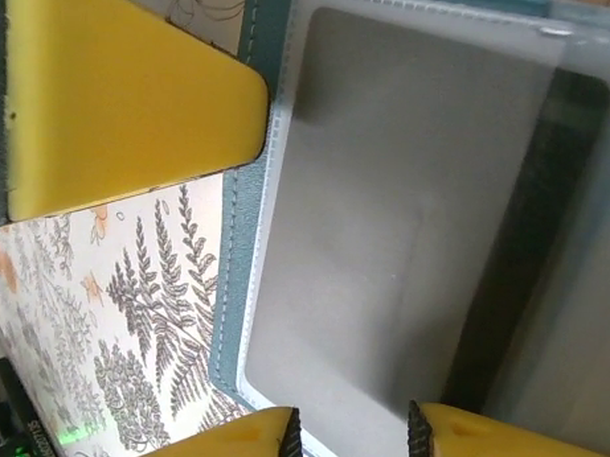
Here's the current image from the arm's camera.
Does the spot at pixel (x=122, y=320) appear deeper in the image than the spot at pixel (x=488, y=186)? Reply YES or NO. Answer: YES
What depth would a depth sensor at the camera report for the spot at pixel (x=132, y=355)? No need to be exact. Spell it out. Answer: Twenty-two centimetres
Taking depth into account, what's the distance between the spot at pixel (x=132, y=355) and the spot at pixel (x=125, y=180)? No need to be exact. Spell it out. Answer: Sixteen centimetres
Could you estimate how far the spot at pixel (x=50, y=115) is from the camera? No need to be exact. Spell it out. Answer: Seven centimetres
How much is the distance from the spot at pixel (x=398, y=89) to the spot at pixel (x=122, y=320)? No need to be exact. Spell it out. Answer: Seventeen centimetres
I need the actual distance from the spot at pixel (x=50, y=115) to the spot at pixel (x=445, y=258), not the on-screen one. No need to be exact. Spell it out. Answer: Six centimetres
